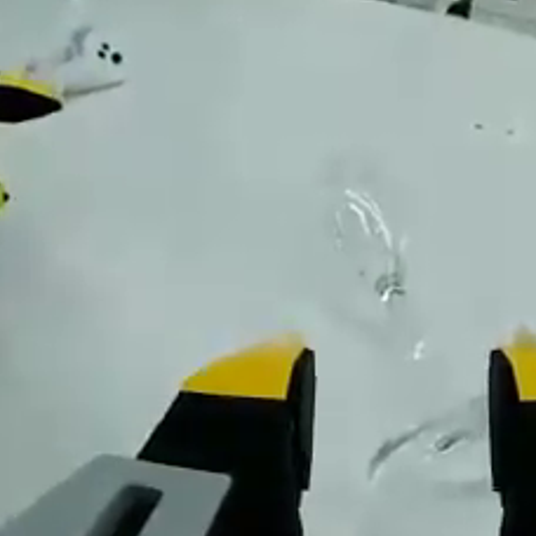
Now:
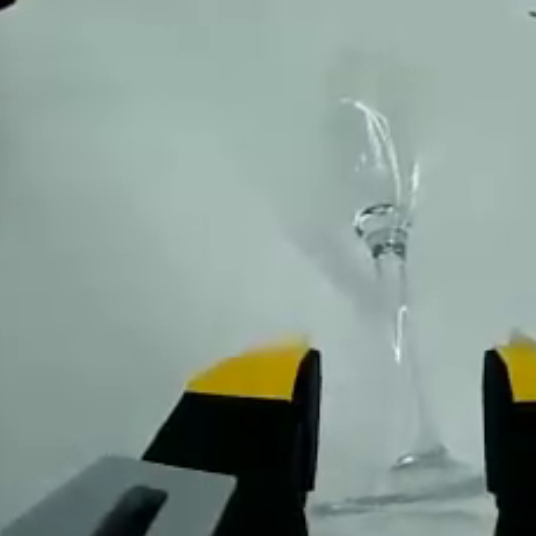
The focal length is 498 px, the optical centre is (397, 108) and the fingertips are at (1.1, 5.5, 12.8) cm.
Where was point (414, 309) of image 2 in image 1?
[421, 341]
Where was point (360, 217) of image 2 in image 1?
[356, 277]
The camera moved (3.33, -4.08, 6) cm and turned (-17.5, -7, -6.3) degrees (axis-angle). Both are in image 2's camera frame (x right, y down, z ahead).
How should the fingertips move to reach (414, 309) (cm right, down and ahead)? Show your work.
Match in image 1: (421, 341)
Lens distortion: too large to triangulate
Estimated depth: about 21.2 cm
Right of the camera: about 0.8 cm
Down from the camera: about 9.0 cm
Offset = (right, down, depth) - fingertips = (0.8, 9.0, 21.2) - (1.1, 5.5, 12.8) = (-0.3, 3.5, 8.4) cm
Would the fingertips close on that exact spot? no
